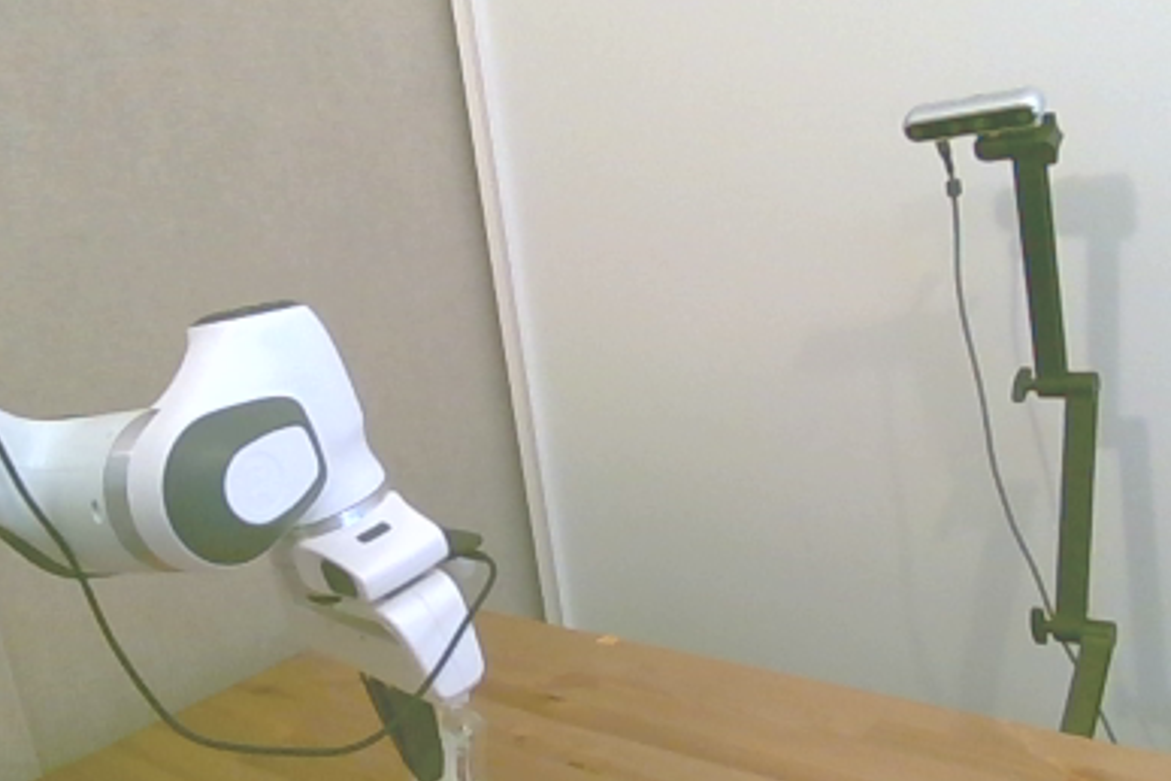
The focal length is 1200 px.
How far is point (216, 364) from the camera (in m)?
0.676
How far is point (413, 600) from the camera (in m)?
0.714
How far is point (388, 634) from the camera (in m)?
0.745
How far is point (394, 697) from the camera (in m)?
0.798
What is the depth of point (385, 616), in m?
0.710
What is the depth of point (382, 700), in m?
0.818
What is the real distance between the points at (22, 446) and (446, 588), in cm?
25.2
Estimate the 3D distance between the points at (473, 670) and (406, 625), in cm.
5.4
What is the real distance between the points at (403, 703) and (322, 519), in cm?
14.8
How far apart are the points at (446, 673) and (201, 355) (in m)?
0.234
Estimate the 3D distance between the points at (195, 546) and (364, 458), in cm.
13.8
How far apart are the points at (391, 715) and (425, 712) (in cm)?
2.4
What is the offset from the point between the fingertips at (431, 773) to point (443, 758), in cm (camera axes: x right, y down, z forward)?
0.9, -1.2, -0.5
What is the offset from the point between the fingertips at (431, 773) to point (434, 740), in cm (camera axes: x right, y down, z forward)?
0.4, -2.7, -1.6
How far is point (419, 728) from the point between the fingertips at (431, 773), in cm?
4.7
